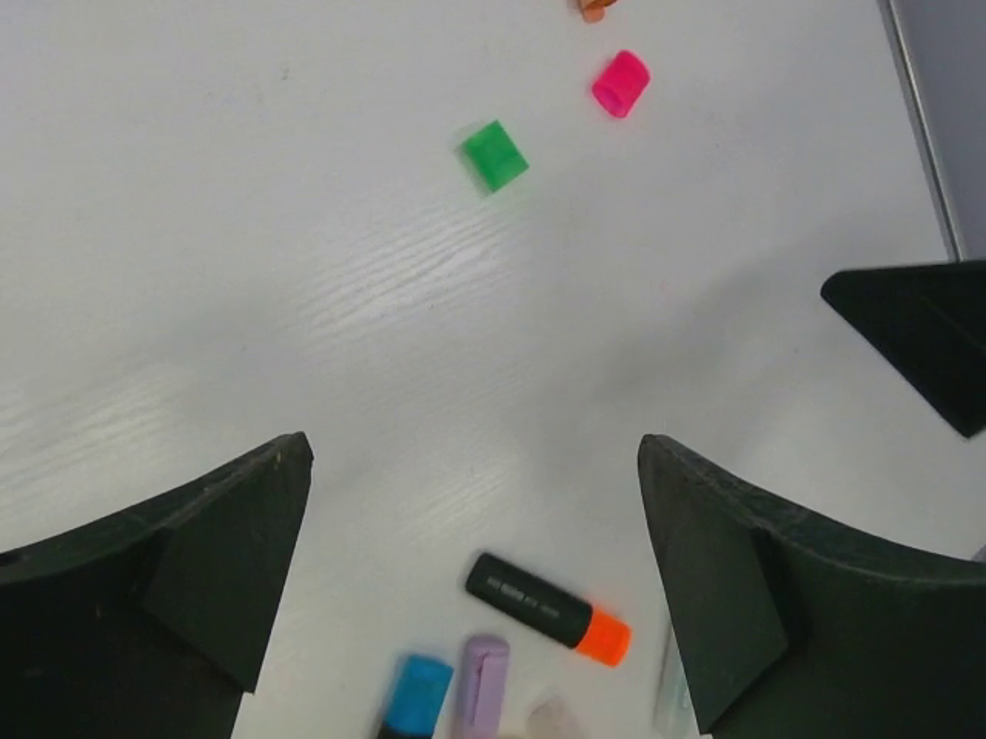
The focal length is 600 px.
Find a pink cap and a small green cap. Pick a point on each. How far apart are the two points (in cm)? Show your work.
Pink cap: pixel (621, 83), depth ≈ 34.5 cm
Small green cap: pixel (498, 162), depth ≈ 31.6 cm
Offset across the image ≈ 9.0 cm
Depth offset = 34.5 - 31.6 = 2.9 cm
Distance = √(offset across the image² + depth offset²) = √(9.0² + 2.9²) = 9.5 cm
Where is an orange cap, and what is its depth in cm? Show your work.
Position in the image: (604, 642)
Opposite edges: (597, 659), (615, 618)
Apparent span = √((615 - 597)² + (659 - 618)²) = 45 px
Real span ≈ 2.5 cm
Depth = focal length · real span / apparent span = 600 · 2.5 / 45 = 33.3 cm
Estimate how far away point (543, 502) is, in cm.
34.1
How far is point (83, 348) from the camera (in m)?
0.251
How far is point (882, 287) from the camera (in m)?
0.224
